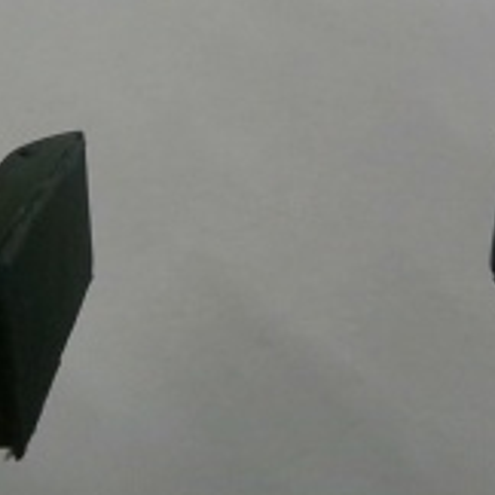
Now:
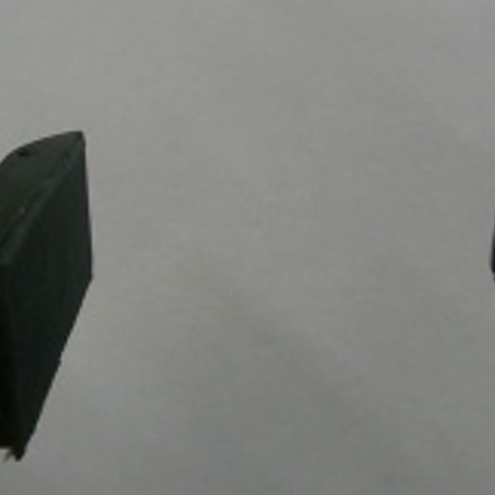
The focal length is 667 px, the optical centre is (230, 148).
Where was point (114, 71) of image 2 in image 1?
[113, 74]
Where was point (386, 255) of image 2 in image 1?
[385, 255]
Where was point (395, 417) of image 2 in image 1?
[394, 417]
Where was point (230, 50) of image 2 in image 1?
[229, 52]
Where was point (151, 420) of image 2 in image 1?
[150, 421]
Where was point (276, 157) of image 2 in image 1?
[275, 158]
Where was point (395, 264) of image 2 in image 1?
[394, 264]
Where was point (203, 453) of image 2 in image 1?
[202, 454]
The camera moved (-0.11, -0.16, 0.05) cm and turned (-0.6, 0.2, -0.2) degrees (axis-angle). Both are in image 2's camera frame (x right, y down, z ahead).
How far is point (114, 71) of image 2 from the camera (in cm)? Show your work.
In image 1: (113, 74)
Lens distortion: small
Without the rotation = (113, 74) rotated by (0.6, -0.2, 0.2) degrees = (111, 66)
Shift in y = 66 - 71 = -5 px, too small to triangulate
Depth ≈ 21.0 cm
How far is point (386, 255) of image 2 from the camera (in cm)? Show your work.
In image 1: (385, 255)
Lens distortion: small
Without the rotation = (385, 255) rotated by (0.6, -0.2, 0.2) degrees = (382, 248)
Shift in y = 248 - 255 = -7 px, too small to triangulate
Depth ≈ 17.8 cm
